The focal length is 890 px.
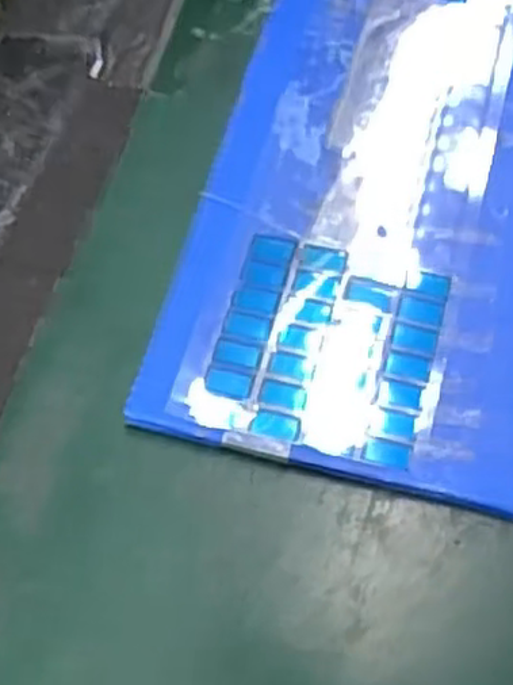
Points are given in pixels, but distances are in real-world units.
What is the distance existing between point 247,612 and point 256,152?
5.95 inches

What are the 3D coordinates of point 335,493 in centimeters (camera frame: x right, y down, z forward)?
(2.2, 4.3, 24.6)

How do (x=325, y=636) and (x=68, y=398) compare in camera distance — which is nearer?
(x=325, y=636)

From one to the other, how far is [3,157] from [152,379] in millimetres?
101

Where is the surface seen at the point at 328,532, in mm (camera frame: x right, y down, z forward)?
(20, 53, 242)

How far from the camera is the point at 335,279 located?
270 mm

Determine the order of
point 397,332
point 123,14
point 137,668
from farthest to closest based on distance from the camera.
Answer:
point 123,14
point 397,332
point 137,668

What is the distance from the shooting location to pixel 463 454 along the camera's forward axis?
24.4 cm

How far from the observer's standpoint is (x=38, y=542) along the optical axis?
0.799 ft

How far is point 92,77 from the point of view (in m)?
0.326

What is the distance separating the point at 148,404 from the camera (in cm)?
25.6

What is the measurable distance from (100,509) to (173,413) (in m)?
0.033

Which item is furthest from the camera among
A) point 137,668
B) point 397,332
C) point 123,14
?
point 123,14

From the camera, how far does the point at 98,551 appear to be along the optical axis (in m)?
0.242

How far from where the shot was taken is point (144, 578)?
0.238m

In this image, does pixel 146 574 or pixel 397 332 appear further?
pixel 397 332

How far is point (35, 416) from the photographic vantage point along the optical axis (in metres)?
0.264

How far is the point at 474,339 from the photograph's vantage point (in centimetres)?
26.2

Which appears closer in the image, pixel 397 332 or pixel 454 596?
pixel 454 596

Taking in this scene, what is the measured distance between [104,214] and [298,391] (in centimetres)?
9.5

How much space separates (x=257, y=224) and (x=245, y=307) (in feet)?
0.100

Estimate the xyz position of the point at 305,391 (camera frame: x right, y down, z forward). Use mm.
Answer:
(14, 15, 254)

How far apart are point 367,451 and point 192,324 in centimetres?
6.7
